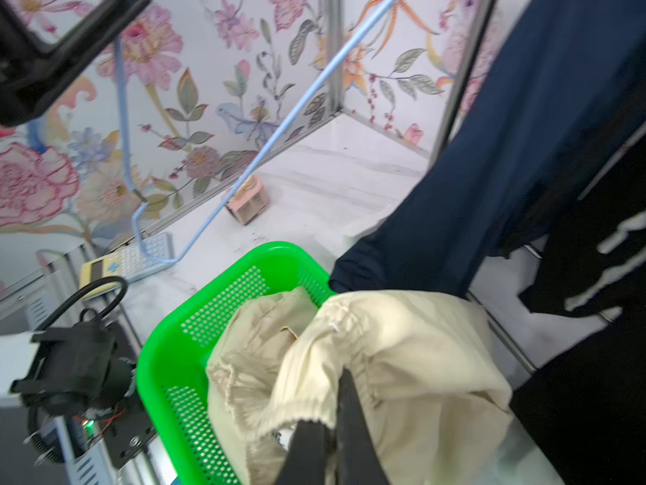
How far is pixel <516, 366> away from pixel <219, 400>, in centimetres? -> About 43.0 cm.
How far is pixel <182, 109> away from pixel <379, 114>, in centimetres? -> About 50.4 cm.
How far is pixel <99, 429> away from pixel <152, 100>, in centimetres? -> About 52.2 cm.
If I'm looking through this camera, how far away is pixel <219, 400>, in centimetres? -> The camera is 35.4 cm from pixel <219, 400>.
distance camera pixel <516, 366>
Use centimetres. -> It's roughly 41.1 cm from the lens.
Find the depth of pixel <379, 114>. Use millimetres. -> Around 762 mm.
